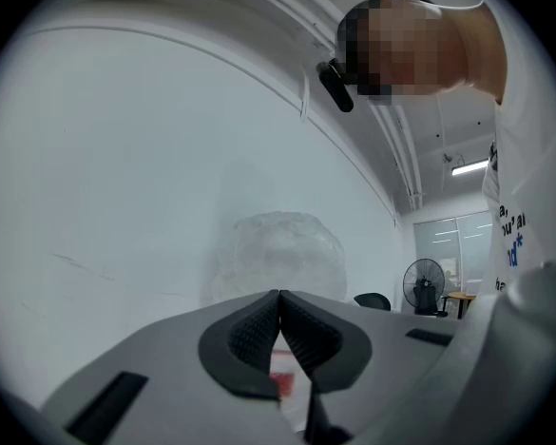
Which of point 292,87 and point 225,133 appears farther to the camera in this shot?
point 292,87

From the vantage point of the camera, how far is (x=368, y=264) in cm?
99.0

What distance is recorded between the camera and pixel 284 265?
0.190m

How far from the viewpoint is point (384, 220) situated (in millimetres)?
1577

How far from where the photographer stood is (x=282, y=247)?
0.193 m

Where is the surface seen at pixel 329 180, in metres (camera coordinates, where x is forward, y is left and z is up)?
(0.780, -0.295, 0.244)

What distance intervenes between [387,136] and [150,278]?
216.1 cm

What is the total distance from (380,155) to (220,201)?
8.281ft

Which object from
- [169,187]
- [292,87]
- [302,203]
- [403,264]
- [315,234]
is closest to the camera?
[315,234]

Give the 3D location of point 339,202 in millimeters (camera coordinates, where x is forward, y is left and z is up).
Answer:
(815, -370, 122)

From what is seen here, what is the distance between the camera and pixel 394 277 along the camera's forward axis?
1.660 m

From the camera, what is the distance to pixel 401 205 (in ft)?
10.033

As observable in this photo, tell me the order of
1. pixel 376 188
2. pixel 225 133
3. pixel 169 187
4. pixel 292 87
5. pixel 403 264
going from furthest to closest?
pixel 403 264, pixel 376 188, pixel 292 87, pixel 225 133, pixel 169 187

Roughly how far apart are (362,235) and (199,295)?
1.068m

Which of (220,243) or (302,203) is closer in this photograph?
(220,243)

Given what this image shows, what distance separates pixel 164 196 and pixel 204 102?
366 millimetres

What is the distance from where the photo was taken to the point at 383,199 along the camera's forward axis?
174.8 cm

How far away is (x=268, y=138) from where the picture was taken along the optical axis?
0.533 metres

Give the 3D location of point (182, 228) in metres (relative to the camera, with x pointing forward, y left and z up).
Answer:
(0.308, 0.232, -0.015)

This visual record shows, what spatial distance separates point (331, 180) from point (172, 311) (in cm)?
89.8

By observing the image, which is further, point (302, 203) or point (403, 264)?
point (403, 264)

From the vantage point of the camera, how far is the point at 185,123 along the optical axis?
0.336 metres

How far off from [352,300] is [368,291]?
0.306 metres
